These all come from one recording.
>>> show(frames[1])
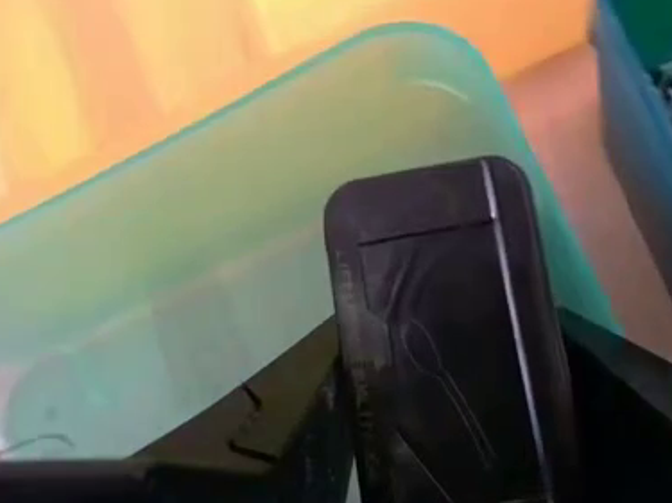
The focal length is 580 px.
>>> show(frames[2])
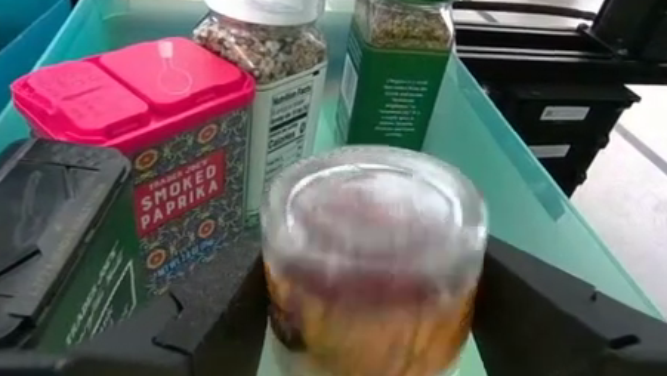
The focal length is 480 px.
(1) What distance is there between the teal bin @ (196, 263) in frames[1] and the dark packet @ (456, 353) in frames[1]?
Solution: Straight line: 5.2 inches.
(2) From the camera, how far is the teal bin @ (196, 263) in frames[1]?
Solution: Somewhere near 7.6 inches.
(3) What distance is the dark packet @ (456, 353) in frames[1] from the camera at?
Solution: Close to 3.1 inches.
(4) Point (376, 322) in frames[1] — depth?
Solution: Depth: 3.2 inches.
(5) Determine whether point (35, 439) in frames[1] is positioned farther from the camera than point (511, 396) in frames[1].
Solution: yes
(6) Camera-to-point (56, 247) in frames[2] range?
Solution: Point (56, 247) in frames[2] sits about 3.7 inches away.
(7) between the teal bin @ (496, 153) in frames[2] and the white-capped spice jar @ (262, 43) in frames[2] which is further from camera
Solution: The teal bin.
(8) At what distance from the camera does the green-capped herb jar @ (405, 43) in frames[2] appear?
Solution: 8.5 inches, roughly.
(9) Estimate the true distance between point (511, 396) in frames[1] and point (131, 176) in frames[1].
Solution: Looks like 4.0 inches.
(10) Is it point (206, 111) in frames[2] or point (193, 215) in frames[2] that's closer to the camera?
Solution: Point (206, 111) in frames[2] is nearer.
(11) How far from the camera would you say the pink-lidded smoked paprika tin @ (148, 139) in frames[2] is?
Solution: Close to 5.3 inches.
